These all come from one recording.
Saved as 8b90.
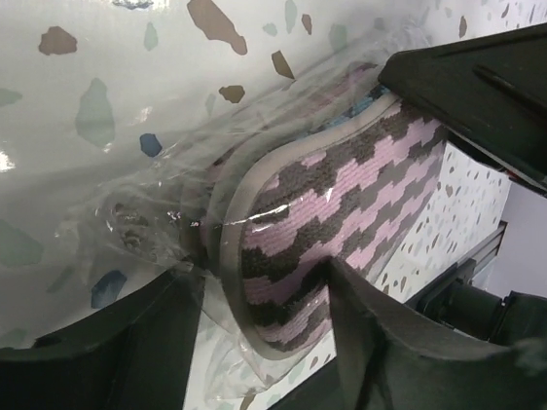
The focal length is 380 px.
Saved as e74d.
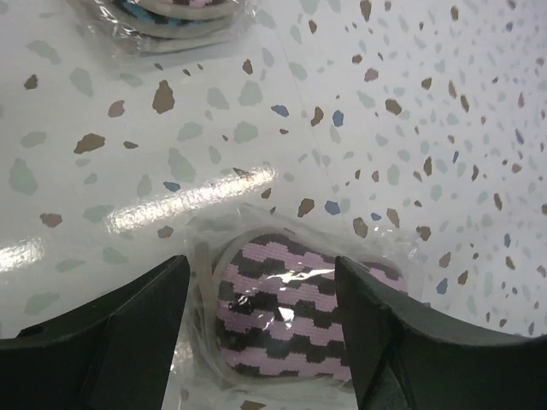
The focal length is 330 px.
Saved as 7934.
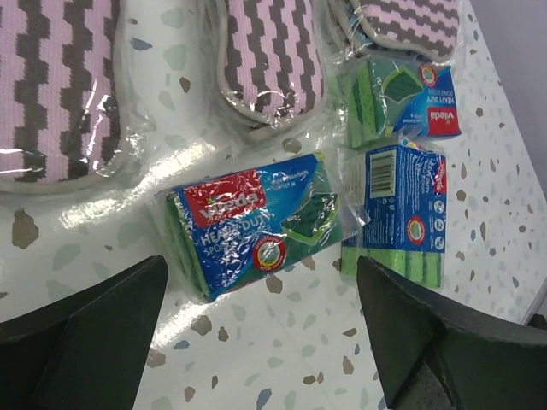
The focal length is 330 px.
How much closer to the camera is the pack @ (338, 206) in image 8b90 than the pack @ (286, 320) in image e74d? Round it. 4 cm
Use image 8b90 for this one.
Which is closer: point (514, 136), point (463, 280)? point (514, 136)
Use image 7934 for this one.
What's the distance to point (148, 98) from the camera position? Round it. 26 cm
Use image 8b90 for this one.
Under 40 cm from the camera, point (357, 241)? yes
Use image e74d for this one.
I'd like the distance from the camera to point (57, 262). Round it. 19 cm
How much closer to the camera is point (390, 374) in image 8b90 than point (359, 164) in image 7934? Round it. 25 cm
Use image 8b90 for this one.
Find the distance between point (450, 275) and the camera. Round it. 51 cm
